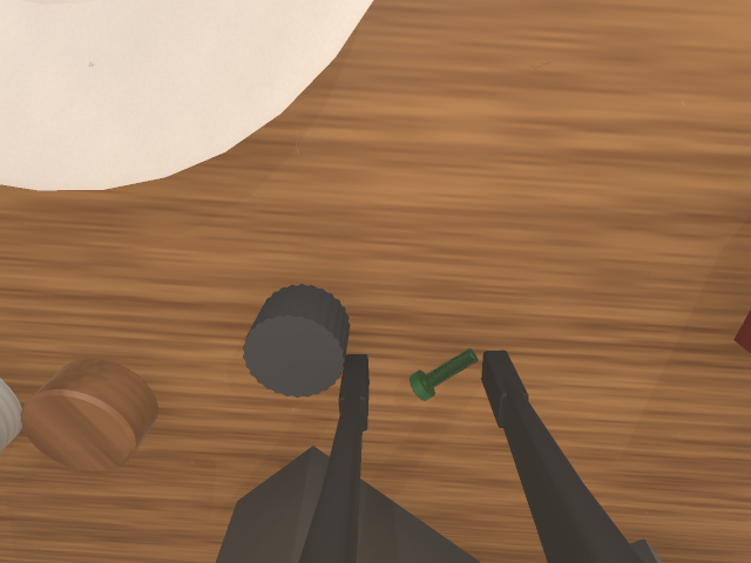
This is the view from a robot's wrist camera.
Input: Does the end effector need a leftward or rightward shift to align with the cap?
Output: Left.
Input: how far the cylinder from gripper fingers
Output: 4.9 inches.
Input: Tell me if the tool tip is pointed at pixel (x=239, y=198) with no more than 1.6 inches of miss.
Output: No.
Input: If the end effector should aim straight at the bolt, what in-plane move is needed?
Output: Right by 0.2 inches, down by 0.1 inches.
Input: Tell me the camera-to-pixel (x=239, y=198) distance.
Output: 5.3 inches.
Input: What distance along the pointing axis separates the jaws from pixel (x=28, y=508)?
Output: 0.7 inches.
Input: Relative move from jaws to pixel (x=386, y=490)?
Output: Left by 0.5 inches, down by 3.2 inches, forward by 0.5 inches.
